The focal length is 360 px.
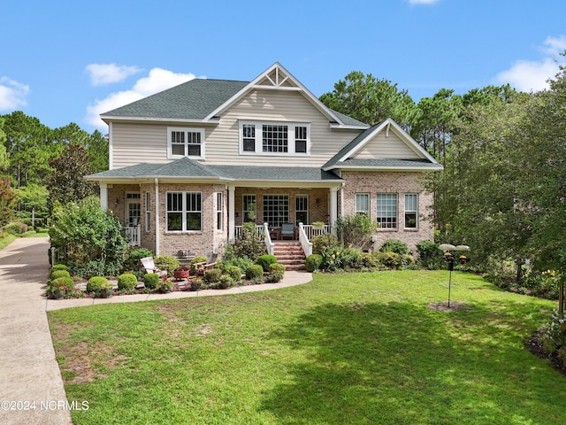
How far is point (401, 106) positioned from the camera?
119ft

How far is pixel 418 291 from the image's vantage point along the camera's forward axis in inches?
496

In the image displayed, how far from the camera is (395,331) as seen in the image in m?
8.53

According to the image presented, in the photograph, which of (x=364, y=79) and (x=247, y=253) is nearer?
(x=247, y=253)

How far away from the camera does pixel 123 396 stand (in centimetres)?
541

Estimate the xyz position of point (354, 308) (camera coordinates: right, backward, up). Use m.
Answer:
(2.08, -10.43, -2.80)

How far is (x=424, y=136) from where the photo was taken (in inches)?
1644

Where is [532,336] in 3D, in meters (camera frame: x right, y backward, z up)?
(5.94, -8.48, -2.95)

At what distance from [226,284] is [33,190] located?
43.2 metres

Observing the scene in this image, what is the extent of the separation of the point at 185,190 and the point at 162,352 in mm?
10108

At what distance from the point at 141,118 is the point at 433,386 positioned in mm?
17512

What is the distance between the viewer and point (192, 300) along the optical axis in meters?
11.2

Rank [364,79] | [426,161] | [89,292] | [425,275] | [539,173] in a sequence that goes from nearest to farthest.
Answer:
1. [539,173]
2. [89,292]
3. [425,275]
4. [426,161]
5. [364,79]

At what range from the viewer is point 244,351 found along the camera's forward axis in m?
7.11

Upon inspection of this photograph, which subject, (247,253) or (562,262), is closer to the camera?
(562,262)

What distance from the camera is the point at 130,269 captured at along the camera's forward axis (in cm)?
1496

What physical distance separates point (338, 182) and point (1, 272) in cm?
1639

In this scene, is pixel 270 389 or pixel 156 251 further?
pixel 156 251

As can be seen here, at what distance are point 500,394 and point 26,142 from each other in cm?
6638

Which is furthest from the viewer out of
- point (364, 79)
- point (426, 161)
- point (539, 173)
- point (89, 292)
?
point (364, 79)

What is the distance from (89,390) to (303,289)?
8.06m

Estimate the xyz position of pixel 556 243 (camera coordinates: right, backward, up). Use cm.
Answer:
(468, -611, -54)

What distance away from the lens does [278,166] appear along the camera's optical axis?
1997 cm
